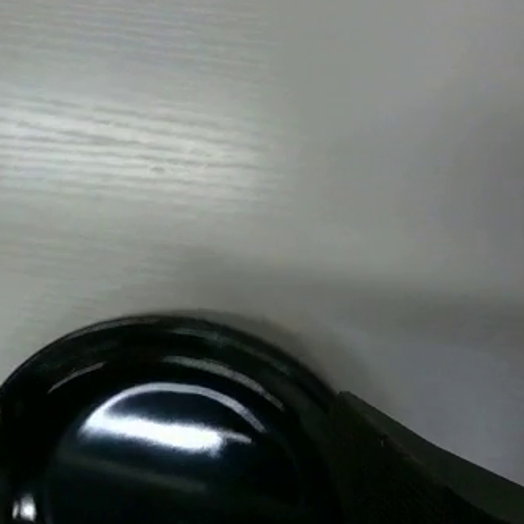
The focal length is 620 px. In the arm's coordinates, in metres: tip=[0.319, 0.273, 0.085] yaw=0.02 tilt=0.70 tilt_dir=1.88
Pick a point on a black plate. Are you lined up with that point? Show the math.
Black plate: at (165, 521)
Spot straight below the gripper: (206, 354)
Offset right in the picture ~ -0.015 m
Offset up in the picture ~ -0.064 m
Picture right, in the arm's axes = (cos(yaw), sin(yaw)) = (cos(0.02), sin(0.02)) = (1.000, 0.020)
Picture up, in the arm's axes = (-sin(yaw), cos(yaw)) = (-0.020, 1.000)
Move = offset right * picture right + offset up * picture up = -0.015 * (1.000, 0.020) + (-0.064) * (-0.020, 1.000) = (-0.014, -0.064) m
New position = tip + move = (0.319, 0.273) + (-0.014, -0.064) = (0.305, 0.209) m
Length of the move = sqrt((-0.014)**2 + (-0.064)**2) = 0.066 m
Lined up (within 0.02 m)? 0.066 >= 0.02, so no
